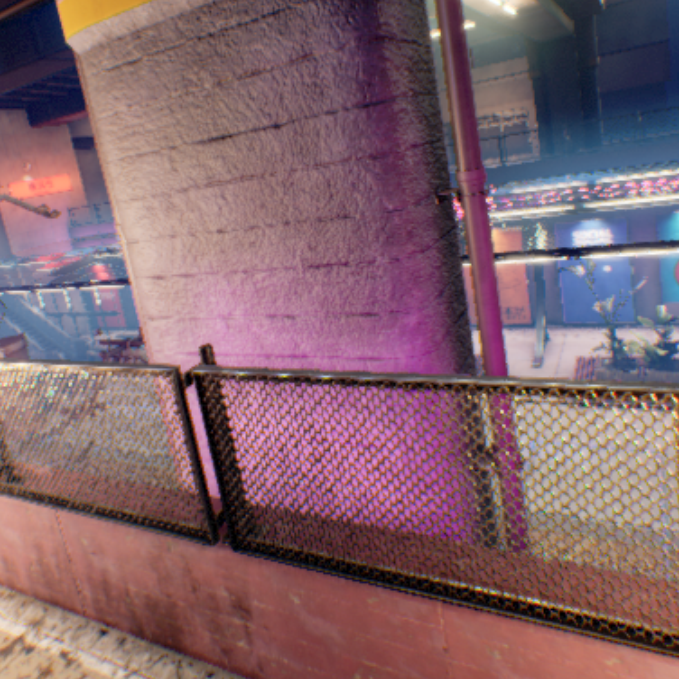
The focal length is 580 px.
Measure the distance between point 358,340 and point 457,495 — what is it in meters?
1.59

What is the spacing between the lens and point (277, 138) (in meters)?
4.38

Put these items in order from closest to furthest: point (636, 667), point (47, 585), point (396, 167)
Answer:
point (636, 667), point (396, 167), point (47, 585)

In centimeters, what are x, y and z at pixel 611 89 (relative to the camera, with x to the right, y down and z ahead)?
(1829, -1717, 3881)

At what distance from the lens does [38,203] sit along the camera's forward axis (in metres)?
34.3

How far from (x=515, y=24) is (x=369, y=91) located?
796 inches

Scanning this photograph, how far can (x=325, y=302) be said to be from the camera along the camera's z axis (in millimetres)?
4770

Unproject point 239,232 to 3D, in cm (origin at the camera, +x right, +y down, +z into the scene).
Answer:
(-88, -95, 487)

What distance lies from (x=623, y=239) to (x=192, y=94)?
73.5ft

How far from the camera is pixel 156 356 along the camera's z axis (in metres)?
5.94

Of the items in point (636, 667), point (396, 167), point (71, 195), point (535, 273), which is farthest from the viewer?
point (71, 195)

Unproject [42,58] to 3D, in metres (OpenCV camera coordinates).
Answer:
(-9.78, -9.26, 17.15)

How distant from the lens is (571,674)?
301 centimetres

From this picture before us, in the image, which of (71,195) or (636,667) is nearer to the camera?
(636,667)

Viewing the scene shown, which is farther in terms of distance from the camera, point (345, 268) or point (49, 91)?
point (49, 91)

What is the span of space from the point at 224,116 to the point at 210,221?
0.93 meters

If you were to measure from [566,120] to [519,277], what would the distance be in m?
11.1

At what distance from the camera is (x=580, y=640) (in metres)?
2.93

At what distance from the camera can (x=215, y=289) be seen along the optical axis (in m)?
5.21

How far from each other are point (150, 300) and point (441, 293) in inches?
111

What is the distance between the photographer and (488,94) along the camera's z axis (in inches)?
1660

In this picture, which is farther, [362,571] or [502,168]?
[502,168]

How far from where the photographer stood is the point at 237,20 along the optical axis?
13.6ft
